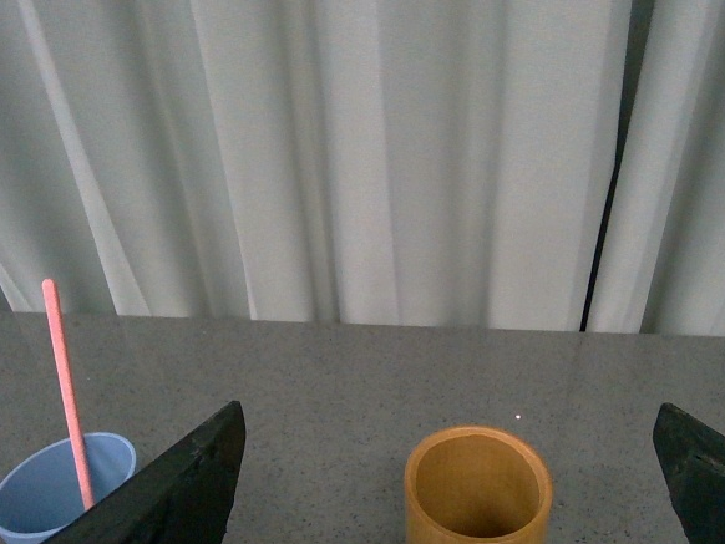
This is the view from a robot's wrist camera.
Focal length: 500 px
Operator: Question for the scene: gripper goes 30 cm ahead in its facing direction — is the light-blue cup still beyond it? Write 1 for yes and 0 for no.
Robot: 0
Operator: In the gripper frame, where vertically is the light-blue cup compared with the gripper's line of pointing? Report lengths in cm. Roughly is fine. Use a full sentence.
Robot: Viewed through the wrist-mounted camera, the light-blue cup is displaced vertically from the gripper's boresight by 21 cm down.
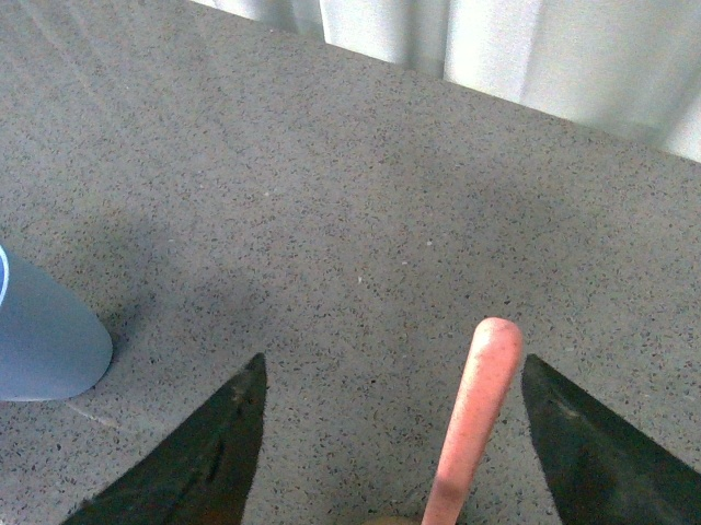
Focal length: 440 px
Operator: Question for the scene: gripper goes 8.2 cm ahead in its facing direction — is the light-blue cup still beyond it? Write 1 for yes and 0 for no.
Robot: 1
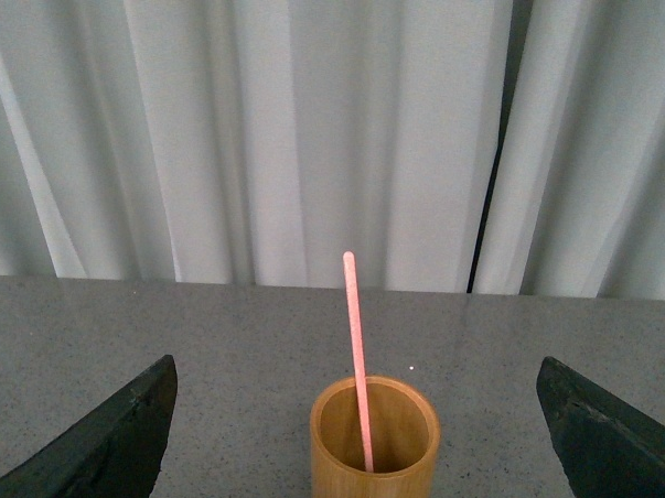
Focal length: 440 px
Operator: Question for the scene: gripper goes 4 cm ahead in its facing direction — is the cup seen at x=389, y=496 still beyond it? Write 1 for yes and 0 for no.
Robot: 1
